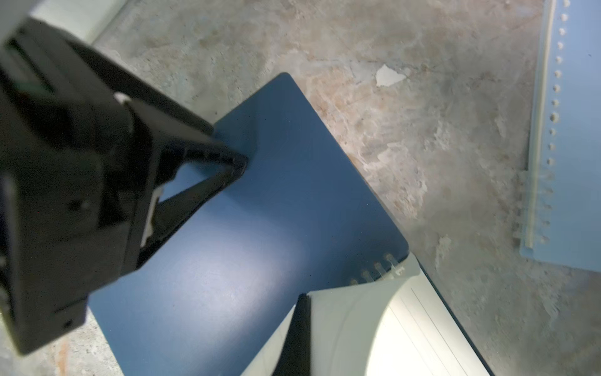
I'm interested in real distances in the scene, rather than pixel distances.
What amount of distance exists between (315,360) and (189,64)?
18.9 centimetres

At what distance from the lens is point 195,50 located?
16.1 centimetres

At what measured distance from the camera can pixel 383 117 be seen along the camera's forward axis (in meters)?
0.154

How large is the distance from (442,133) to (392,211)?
64mm

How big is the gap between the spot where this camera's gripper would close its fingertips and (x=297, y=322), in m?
0.019

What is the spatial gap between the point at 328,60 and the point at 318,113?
3.8 cm

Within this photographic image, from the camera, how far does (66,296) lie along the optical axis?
0.068 metres

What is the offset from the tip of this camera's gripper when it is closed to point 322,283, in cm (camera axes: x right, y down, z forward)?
(1.3, 1.3, 5.4)

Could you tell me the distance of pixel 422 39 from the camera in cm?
15.7

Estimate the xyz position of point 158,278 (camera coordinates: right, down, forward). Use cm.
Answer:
(-10.5, 6.2, 15.2)

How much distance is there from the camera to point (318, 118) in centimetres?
15.5

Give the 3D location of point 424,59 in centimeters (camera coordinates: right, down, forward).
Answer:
(9.0, -8.7, 15.6)

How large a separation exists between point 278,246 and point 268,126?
0.081 metres

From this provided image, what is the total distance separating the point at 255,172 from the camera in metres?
0.154

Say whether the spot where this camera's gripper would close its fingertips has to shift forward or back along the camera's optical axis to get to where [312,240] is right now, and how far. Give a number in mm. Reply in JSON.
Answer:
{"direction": "forward", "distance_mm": 55}

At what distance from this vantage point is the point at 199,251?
15.2cm

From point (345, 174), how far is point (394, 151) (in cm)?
3.9

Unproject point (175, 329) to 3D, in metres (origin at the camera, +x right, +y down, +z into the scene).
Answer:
(-0.091, 0.095, 0.150)

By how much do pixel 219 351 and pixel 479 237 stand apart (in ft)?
0.647

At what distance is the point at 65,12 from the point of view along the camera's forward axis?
16.1cm

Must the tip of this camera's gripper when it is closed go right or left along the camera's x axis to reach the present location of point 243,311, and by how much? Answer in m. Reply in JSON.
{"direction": "left", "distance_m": 0.043}

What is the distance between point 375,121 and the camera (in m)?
0.154
